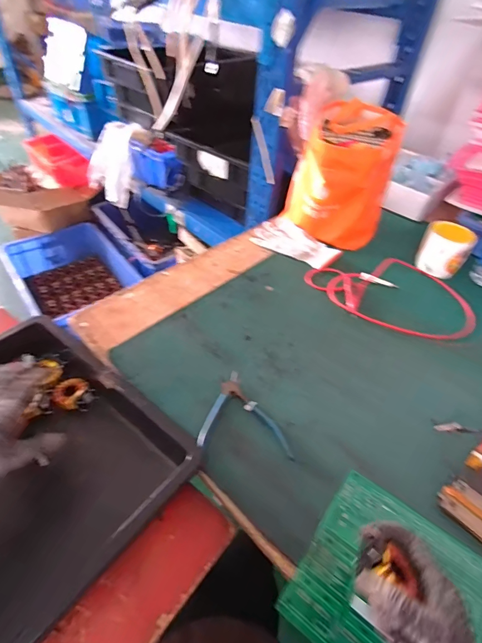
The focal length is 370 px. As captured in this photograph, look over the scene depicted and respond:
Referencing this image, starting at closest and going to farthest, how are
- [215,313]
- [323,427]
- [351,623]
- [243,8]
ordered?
[351,623]
[323,427]
[215,313]
[243,8]

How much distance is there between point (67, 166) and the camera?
1.753 metres

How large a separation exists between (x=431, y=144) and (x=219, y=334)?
100.8 centimetres

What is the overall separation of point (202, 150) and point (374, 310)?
684 millimetres

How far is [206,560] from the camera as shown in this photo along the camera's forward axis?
428 millimetres

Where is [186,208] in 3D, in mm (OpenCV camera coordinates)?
(-186, -386, 1254)

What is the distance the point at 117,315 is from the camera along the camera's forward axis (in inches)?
25.60

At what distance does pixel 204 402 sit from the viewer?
1.759 feet

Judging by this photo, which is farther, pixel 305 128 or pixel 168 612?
pixel 305 128

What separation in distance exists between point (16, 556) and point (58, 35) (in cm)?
188.8

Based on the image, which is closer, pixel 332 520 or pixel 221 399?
pixel 332 520

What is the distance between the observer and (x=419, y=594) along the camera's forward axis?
29.8 centimetres

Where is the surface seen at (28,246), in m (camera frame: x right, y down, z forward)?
(-0.960, -0.340, 1.649)

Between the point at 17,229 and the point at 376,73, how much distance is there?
167.8cm

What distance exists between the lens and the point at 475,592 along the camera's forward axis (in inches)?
15.30

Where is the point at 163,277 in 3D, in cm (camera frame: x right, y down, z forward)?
(-15.3, -8.7, 72.5)

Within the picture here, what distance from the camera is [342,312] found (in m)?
0.681

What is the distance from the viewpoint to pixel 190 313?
2.128 ft

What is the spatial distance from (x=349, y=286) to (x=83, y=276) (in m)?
1.405

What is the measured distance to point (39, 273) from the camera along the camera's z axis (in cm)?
170.6

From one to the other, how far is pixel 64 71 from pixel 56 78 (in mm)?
48

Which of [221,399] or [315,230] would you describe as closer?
[221,399]

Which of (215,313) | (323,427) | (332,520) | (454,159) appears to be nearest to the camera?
(332,520)
